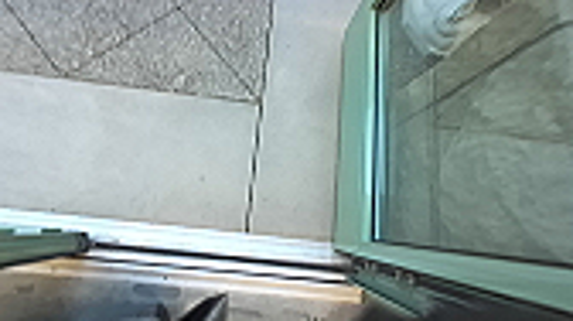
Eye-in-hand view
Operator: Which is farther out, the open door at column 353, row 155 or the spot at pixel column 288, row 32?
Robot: The spot at pixel column 288, row 32
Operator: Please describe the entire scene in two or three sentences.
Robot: The camera looks down at a doorway with a framed glass panel standing open on the right. Beyond the doorway lie smooth, pale slabs and an area of rougher, speckled paving marked with diagonal lines. A dark, pointed object is partly visible at the bottom edge of the image.
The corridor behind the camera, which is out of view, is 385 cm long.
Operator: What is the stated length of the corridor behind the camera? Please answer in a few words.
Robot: 385 cm
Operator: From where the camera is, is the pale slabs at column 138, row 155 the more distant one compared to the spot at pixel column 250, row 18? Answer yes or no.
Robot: No
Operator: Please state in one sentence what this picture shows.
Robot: The picture shows a doorway viewed from above, with a framed glass door standing open onto a paved surface.
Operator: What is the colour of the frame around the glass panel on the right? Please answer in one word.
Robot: Green
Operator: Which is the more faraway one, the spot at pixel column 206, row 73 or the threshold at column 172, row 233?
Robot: The spot at pixel column 206, row 73
